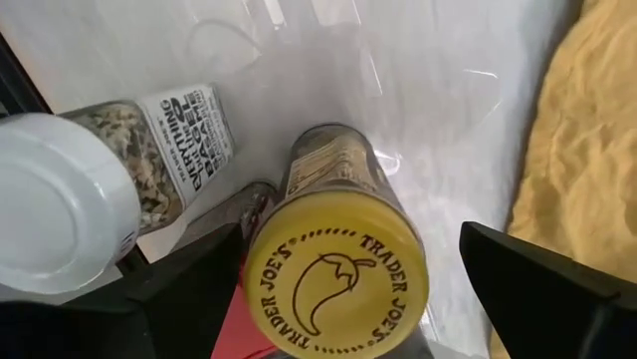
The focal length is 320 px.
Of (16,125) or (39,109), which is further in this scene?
(39,109)

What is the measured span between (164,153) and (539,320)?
0.12 meters

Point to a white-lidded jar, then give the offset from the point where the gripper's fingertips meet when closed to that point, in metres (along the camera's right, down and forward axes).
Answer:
[60, 199], offset (-0.073, -0.014, -0.033)

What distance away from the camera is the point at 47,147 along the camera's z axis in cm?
7.4

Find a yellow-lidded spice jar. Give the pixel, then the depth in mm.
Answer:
(336, 269), 82 mm

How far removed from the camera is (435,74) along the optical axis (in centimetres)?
16.6

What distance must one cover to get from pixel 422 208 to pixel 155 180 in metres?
0.15

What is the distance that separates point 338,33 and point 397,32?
29mm

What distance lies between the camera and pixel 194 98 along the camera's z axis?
138 mm

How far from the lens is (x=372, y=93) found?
0.17m

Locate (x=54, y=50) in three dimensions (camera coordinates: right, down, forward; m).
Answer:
(-0.139, -0.067, 0.164)

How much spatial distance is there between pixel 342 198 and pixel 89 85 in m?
0.17

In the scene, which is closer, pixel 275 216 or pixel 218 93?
pixel 275 216

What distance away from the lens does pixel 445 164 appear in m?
0.18

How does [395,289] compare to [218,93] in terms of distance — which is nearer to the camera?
[395,289]

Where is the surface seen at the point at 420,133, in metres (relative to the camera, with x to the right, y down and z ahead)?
(0.053, -0.026, 0.177)

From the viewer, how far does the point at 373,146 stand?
18.0 cm

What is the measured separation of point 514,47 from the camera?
0.529 feet

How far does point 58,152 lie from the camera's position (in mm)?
74
